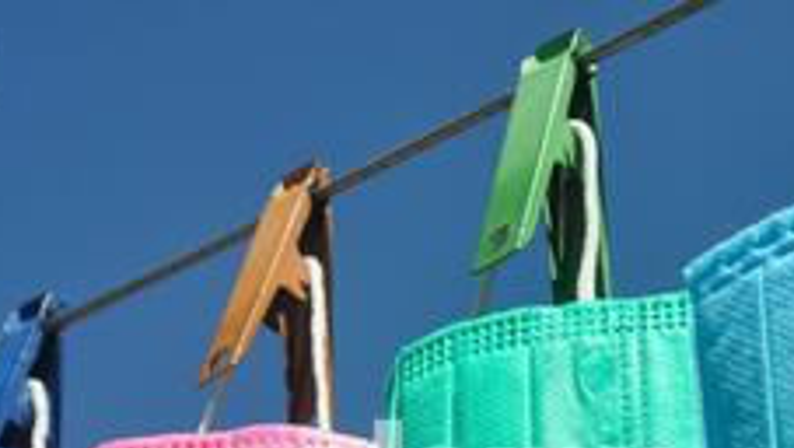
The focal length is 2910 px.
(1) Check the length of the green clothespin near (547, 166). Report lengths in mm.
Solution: 61
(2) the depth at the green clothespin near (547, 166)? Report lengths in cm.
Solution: 66.4
